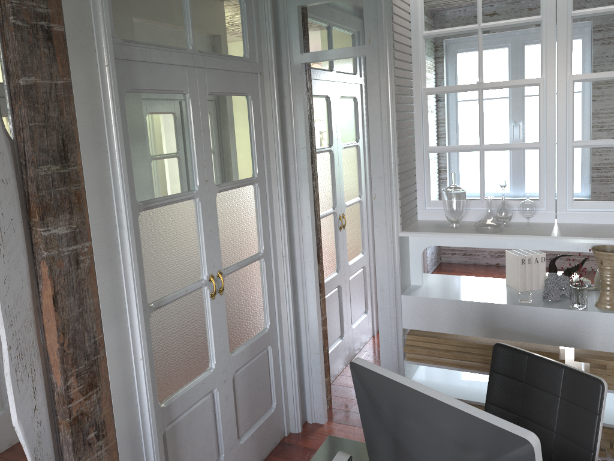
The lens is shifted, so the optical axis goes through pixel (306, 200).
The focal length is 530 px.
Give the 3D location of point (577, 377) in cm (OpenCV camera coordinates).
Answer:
(91, 60, 179)

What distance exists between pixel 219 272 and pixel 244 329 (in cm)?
41

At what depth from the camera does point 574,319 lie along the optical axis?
250 cm

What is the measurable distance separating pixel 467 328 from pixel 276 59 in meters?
1.74

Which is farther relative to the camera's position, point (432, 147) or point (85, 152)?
point (432, 147)

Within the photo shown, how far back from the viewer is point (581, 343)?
250 cm

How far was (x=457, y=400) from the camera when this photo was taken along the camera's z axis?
1.09 m

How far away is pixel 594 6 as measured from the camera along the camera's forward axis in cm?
257

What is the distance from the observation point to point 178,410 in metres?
2.27

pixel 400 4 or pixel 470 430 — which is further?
pixel 400 4

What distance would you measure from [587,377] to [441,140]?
155 cm

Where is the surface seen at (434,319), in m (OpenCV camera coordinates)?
(0.67, 0.62, 2.81)

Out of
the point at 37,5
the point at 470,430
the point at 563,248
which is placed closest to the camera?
the point at 470,430

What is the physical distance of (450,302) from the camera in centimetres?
276

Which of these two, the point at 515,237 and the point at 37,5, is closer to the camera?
the point at 37,5

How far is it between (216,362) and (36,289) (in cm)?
106

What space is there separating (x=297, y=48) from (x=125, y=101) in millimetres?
1186

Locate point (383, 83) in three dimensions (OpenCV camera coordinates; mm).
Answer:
(390, -596, 2705)

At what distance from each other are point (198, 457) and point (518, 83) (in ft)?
7.88

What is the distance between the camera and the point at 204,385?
2434mm

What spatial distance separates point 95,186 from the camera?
1.81 m

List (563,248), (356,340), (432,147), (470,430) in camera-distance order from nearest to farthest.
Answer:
1. (470,430)
2. (563,248)
3. (432,147)
4. (356,340)

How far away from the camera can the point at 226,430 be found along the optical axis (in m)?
2.59
